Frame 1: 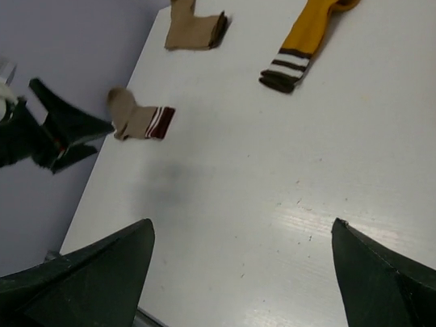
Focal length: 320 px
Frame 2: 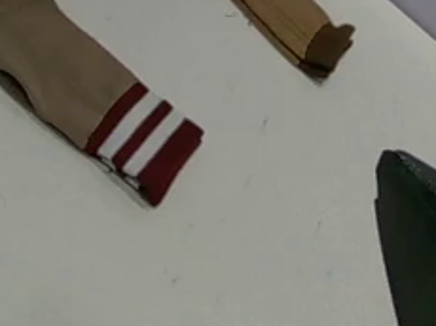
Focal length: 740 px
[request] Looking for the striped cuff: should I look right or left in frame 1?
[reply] Right.
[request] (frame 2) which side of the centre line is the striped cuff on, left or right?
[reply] Left.
